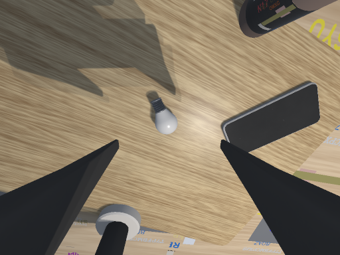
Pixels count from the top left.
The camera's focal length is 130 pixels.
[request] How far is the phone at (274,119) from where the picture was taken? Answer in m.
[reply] 0.203 m.
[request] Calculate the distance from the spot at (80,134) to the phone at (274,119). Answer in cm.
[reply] 31.6 cm.
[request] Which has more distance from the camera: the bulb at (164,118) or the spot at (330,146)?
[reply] The spot at (330,146).
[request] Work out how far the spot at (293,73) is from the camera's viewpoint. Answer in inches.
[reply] 7.4 in.
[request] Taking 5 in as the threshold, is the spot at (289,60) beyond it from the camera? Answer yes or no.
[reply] Yes.
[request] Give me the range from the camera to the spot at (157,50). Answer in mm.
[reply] 171 mm.
